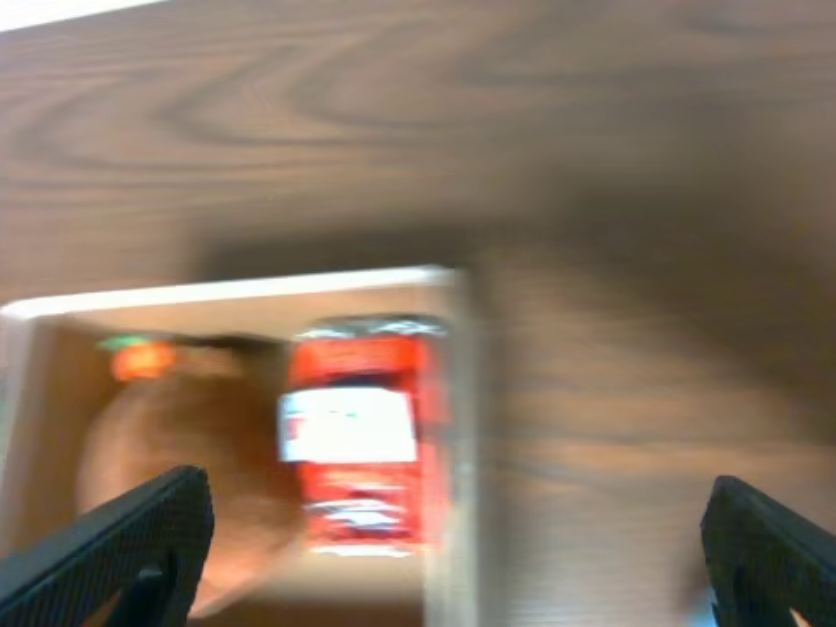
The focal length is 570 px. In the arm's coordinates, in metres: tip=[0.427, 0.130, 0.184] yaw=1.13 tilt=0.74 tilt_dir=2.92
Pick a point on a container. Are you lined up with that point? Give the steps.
Container: pixel (49, 385)
Spot straight below the gripper: (527, 492)
Error right in the picture ≈ -0.200 m
Error up in the picture ≈ 0.044 m
Picture right, in the arm's axes = (cos(yaw), sin(yaw)) = (cos(1.13), sin(1.13)) = (0.427, 0.904)
Picture up, in the arm's axes = (-sin(yaw), cos(yaw)) = (-0.904, 0.427)
Move = error right · picture right + error up · picture up = -0.200 · (0.427, 0.904) + 0.044 · (-0.904, 0.427) = (-0.125, -0.162) m
Target = tip + move = (0.427, 0.130) + (-0.125, -0.162) = (0.302, -0.032) m
Length of the move = √((-0.125)² + (-0.162)²) = 0.205 m
Lined up (within 0.02 m)? 0.205 ≥ 0.02, so no
